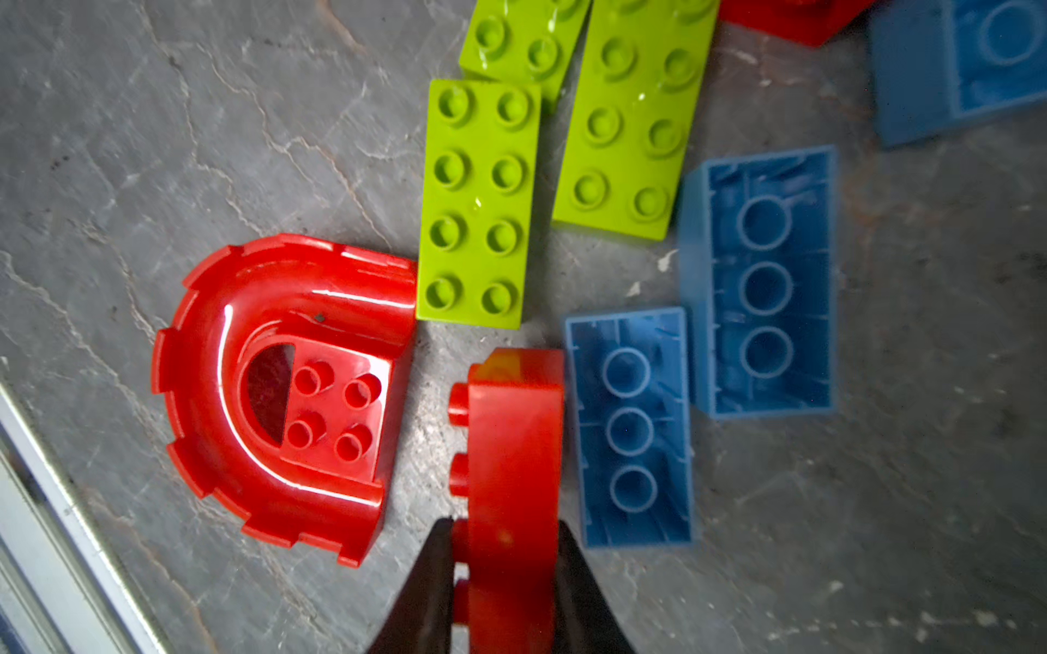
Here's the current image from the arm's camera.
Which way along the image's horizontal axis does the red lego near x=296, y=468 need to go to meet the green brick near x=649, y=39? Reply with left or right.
right
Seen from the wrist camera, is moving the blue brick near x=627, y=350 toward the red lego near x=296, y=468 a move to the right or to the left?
left
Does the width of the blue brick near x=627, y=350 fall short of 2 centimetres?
nope
